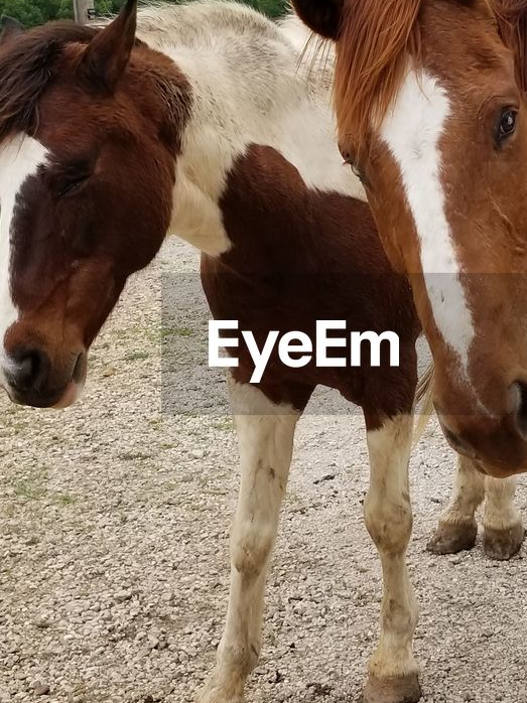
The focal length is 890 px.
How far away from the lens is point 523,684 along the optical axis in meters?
2.89

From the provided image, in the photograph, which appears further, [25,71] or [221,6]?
[221,6]

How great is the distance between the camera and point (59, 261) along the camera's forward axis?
230 cm

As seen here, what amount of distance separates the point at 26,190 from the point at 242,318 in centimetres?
78

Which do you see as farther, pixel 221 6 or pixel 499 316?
pixel 221 6

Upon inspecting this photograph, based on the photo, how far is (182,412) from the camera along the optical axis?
580cm

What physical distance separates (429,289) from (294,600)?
229 cm

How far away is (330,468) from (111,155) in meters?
2.78

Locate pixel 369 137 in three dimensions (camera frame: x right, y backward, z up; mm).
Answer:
(196, -1624, 396)

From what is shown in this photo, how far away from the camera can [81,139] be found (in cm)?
227

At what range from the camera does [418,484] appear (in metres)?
4.52

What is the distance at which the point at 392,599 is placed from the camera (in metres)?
2.86

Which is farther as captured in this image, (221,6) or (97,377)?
(97,377)

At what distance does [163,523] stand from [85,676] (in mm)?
1198

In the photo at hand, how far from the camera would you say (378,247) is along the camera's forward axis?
8.81 feet

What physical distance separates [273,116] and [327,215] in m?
0.34

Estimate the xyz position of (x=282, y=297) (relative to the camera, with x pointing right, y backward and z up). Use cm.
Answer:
(6, -266, 16)

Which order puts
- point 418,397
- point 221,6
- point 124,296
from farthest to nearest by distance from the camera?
point 124,296 > point 418,397 > point 221,6

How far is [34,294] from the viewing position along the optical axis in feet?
7.46

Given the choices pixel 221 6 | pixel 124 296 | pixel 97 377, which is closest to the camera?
pixel 221 6

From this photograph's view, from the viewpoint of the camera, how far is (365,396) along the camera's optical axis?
268 cm

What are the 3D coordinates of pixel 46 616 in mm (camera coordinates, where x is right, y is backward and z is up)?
(-862, -3587, -1059)

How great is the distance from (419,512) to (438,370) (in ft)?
9.32
